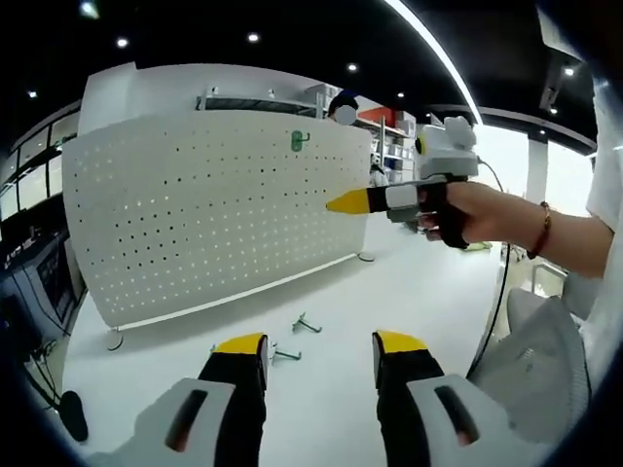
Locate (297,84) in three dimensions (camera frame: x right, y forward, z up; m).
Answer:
(-0.305, 2.632, 2.482)

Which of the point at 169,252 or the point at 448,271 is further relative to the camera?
the point at 448,271

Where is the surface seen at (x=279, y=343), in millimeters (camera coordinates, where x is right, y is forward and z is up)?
(-60, 302, -173)

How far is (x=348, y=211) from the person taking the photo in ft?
0.742

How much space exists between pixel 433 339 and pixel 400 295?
0.474 ft

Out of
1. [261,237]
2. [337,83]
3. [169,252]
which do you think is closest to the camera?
[169,252]

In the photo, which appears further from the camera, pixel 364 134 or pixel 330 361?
pixel 364 134

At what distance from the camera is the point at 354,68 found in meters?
2.690

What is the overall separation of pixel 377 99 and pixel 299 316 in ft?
16.247

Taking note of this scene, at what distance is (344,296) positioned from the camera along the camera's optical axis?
0.432 metres

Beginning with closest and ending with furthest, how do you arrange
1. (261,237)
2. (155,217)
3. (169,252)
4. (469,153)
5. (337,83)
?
(469,153) < (155,217) < (169,252) < (261,237) < (337,83)

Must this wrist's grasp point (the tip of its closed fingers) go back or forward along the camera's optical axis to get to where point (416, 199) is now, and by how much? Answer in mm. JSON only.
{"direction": "forward", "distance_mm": 62}

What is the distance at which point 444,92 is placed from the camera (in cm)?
298.8

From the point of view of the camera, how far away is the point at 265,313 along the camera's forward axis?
37.1cm

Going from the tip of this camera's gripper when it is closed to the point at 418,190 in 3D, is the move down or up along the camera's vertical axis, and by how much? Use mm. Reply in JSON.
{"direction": "up", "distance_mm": 99}

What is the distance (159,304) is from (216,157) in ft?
0.976

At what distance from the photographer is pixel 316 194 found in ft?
1.515

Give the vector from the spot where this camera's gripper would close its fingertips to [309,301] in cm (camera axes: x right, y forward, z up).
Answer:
(-1.3, 29.2, -8.1)

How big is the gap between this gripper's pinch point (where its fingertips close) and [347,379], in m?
0.193

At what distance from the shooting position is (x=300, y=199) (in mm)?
439

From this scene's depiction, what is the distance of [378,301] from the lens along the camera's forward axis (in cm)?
41.4

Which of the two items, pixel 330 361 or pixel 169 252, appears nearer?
pixel 330 361

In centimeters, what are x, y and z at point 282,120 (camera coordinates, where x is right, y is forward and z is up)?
(-6.6, 35.2, 23.1)

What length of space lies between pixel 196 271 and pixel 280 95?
10.382 ft

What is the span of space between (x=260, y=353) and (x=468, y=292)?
542 mm

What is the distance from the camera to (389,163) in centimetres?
411.5

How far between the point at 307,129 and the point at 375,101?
15.489 feet
